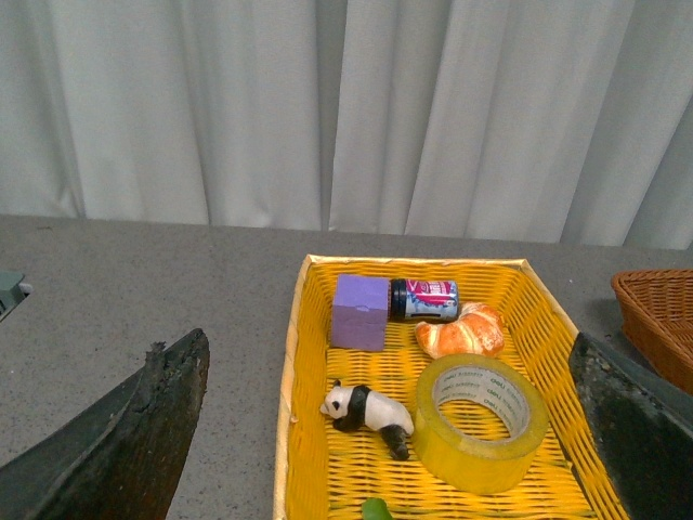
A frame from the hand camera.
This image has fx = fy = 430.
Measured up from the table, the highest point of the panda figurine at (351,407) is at 50 millimetres.
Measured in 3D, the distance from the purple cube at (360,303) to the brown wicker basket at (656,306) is 390 millimetres.
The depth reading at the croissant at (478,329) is 442 millimetres.
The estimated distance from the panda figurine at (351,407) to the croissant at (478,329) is 159 millimetres.
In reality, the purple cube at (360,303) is 56 millimetres wide.
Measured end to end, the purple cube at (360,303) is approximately 78 millimetres.
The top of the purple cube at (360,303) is 69 millimetres above the table.
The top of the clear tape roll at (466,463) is 55 millimetres above the table.
